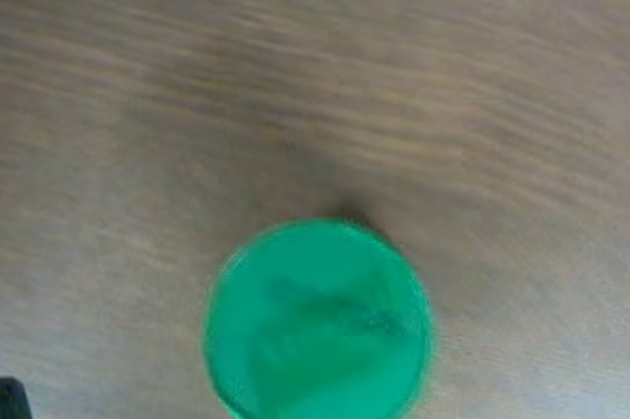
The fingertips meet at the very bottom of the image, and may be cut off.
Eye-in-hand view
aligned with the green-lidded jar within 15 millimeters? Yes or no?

No.

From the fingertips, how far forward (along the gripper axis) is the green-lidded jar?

71 millimeters in the pointing direction.

